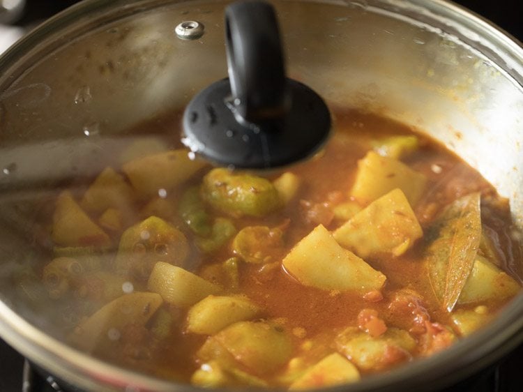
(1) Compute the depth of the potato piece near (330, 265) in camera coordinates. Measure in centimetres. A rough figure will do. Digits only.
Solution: 46
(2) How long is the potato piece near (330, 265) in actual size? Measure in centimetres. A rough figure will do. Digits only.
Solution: 4
